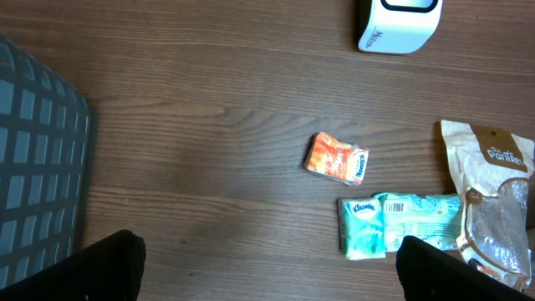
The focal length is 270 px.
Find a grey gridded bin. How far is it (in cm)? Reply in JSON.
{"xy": [43, 105], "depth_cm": 23.9}
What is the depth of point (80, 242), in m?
0.349
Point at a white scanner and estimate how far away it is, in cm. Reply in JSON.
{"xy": [398, 22], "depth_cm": 33.5}
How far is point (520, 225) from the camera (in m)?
0.336
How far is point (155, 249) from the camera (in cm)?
35.5
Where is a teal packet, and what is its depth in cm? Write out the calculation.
Pixel: (359, 211)
Edges: (359, 199), (364, 258)
Apparent size = sqrt((364 - 359)^2 + (258 - 199)^2) = 59 px
Actual size: about 7.5 cm
Distance from the camera = focal length * actual size / apparent size = 270 * 7.5 / 59 = 34.3 cm
